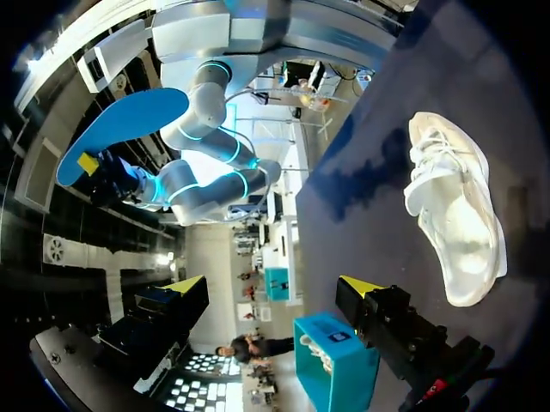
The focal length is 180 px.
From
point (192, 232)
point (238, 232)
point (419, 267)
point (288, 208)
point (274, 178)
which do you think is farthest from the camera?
point (192, 232)

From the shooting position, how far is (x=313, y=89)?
1.865m

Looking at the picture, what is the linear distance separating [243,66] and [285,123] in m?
2.973

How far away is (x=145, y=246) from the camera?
5370 mm

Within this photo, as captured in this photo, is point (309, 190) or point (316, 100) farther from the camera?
point (316, 100)

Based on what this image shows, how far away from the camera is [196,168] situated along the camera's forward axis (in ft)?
6.266

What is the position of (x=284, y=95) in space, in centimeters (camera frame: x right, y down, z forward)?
(18.1, -187.9, 254.8)

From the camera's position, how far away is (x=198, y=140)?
449 millimetres

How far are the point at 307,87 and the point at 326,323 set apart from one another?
8.039 feet

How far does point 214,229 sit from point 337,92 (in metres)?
6.440

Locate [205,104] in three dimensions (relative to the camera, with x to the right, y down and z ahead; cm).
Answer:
(-16.2, -25.6, 36.3)

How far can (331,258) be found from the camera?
0.628 meters

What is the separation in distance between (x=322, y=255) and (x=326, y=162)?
370mm

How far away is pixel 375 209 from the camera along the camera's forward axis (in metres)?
0.395

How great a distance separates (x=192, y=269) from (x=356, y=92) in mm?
7425

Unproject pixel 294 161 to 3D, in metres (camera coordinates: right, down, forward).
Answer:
(0.376, -0.855, 3.106)

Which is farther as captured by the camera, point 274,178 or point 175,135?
point 274,178

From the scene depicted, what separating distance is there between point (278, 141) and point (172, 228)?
594.1 cm

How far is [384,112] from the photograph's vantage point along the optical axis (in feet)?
1.042

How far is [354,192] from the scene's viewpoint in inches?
19.11

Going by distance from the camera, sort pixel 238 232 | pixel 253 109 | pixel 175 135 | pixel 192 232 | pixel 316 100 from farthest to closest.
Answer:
pixel 192 232 → pixel 238 232 → pixel 253 109 → pixel 316 100 → pixel 175 135

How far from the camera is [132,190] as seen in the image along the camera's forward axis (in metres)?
0.306
